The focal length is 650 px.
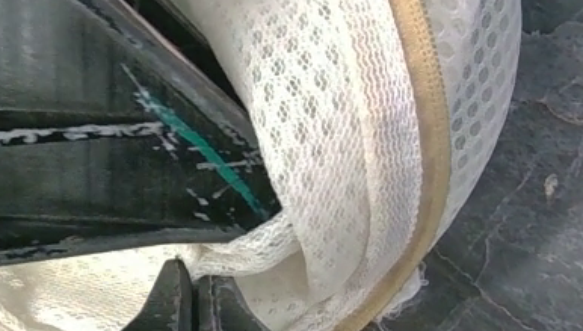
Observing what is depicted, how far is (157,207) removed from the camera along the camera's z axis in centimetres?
12.4

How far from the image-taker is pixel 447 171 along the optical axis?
125mm

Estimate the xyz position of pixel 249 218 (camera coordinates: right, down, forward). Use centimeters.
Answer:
(-0.8, 1.0, 12.7)

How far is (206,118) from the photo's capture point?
0.385 ft

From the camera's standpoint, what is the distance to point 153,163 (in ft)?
0.395

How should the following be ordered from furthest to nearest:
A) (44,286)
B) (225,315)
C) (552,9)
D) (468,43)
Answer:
(552,9), (44,286), (468,43), (225,315)

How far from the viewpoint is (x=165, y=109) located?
4.57 inches

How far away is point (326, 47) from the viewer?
0.113 meters

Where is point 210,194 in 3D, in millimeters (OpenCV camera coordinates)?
(-16, 6, 125)

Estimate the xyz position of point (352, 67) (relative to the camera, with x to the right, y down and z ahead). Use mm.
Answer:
(10, -16, 113)

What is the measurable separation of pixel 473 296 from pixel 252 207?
87 mm

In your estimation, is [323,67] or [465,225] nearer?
[323,67]

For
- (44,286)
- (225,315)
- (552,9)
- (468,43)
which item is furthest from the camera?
(552,9)

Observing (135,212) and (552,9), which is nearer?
(135,212)

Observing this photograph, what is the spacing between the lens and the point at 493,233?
0.612 ft

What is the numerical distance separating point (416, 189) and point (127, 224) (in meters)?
0.054

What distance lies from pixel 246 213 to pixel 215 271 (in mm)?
16

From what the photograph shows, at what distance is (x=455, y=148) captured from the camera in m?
0.131

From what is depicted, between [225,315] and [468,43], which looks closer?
[225,315]

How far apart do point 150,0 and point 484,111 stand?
0.231ft

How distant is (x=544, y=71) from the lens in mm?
187

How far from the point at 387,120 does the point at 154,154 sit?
0.138 ft

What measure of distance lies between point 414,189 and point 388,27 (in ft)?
0.095
